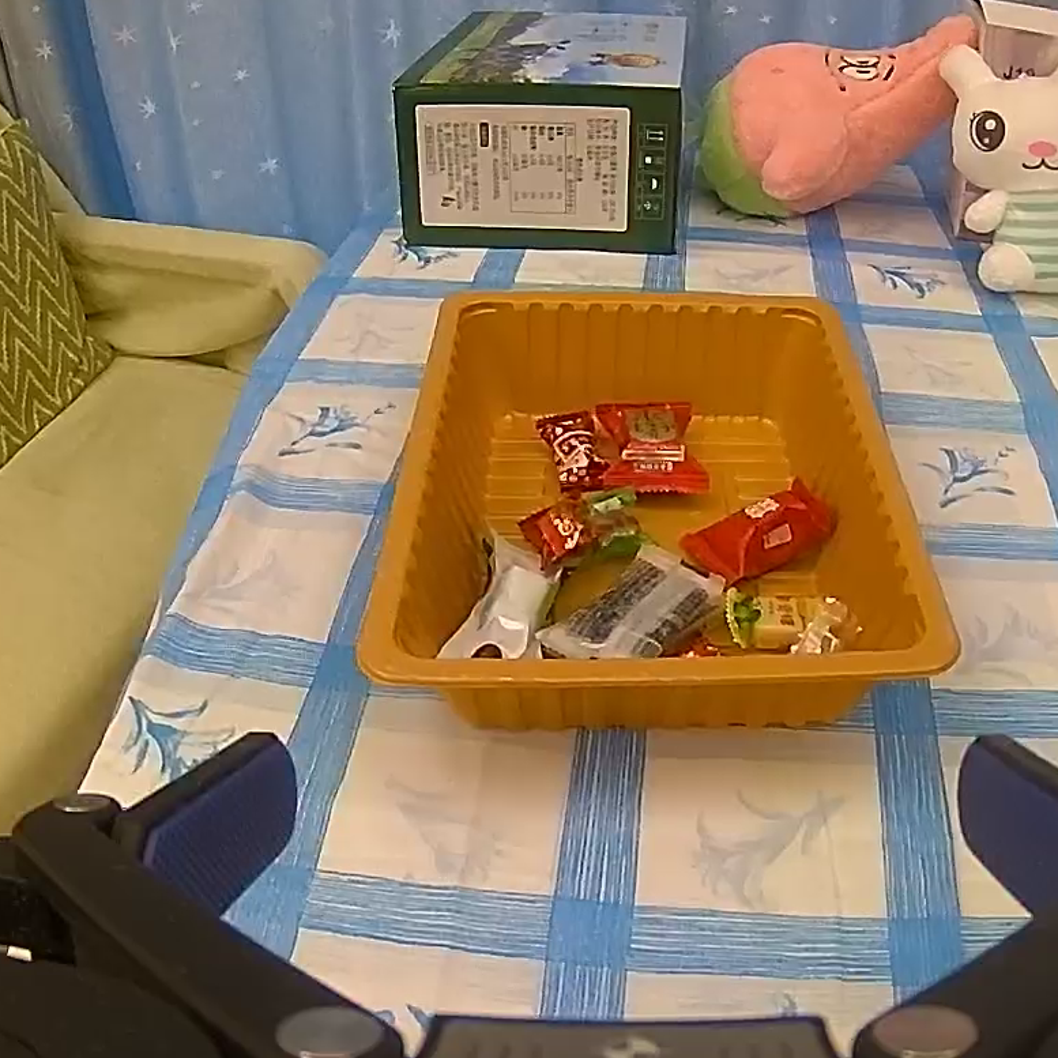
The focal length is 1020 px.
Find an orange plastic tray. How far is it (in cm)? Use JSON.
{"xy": [643, 317], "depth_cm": 54.8}
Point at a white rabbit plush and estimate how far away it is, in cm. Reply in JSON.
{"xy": [1045, 174], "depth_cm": 65.0}
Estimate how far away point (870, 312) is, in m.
0.67
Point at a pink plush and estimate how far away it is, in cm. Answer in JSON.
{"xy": [827, 113], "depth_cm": 72.3}
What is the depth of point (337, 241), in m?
1.29
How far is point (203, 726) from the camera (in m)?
0.39
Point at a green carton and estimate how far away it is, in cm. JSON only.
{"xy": [541, 134], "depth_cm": 68.0}
